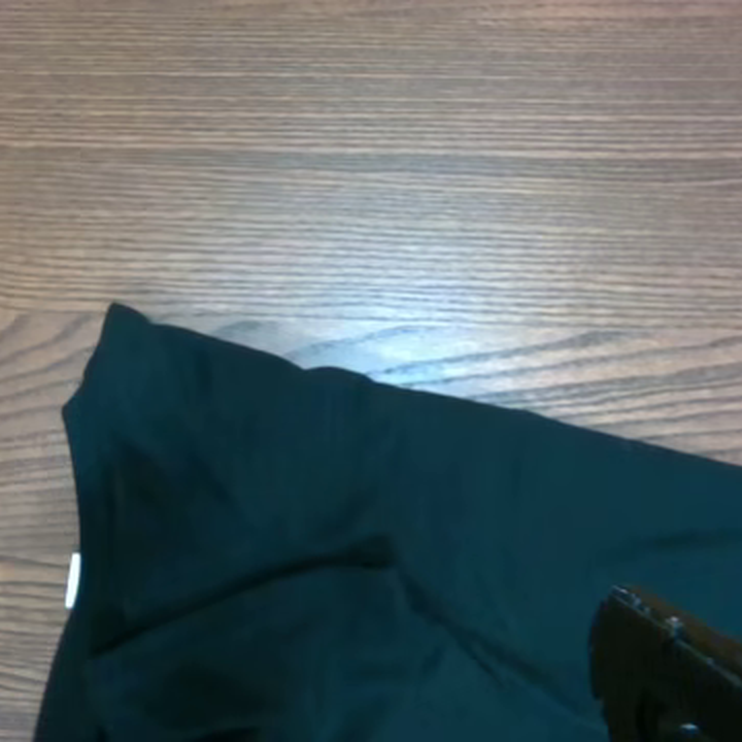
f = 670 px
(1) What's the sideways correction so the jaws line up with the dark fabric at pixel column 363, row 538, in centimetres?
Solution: right 4.1 centimetres
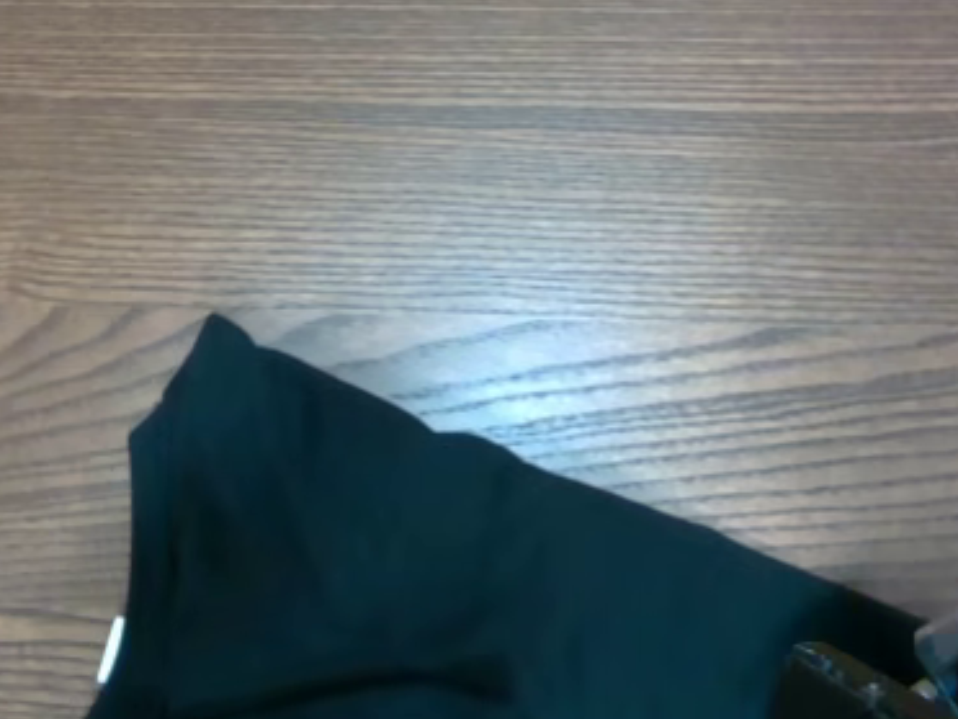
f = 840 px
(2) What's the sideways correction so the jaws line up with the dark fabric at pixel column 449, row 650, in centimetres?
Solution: right 2.6 centimetres
